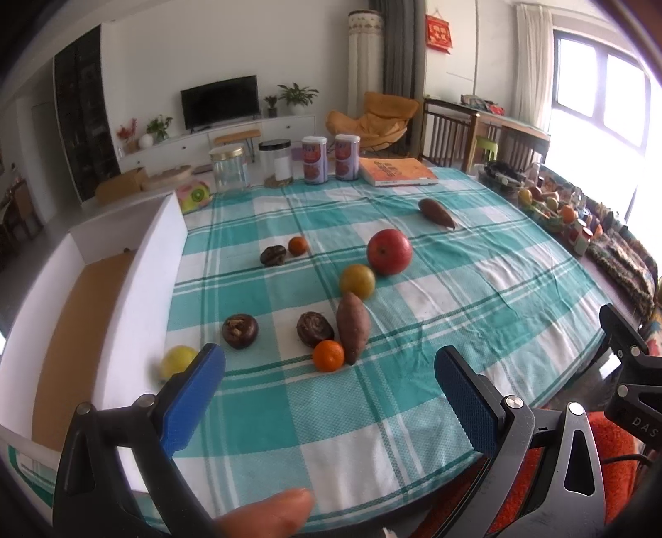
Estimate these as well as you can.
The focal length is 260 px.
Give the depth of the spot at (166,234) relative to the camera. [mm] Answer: 351 millimetres.
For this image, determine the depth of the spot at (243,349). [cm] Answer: 28.1 centimetres.
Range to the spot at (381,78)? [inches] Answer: 85.8 inches.
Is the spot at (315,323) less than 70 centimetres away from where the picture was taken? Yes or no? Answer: Yes.
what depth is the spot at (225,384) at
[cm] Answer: 24.6 centimetres.
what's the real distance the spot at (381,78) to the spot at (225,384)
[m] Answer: 3.001 metres.
